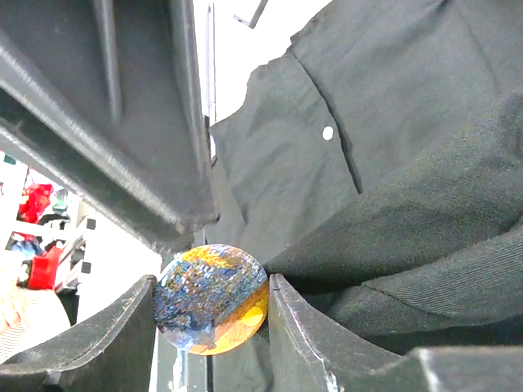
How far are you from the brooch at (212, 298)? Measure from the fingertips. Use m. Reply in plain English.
Measured at the fingertips, my distance to the brooch at (212, 298) is 0.012 m.
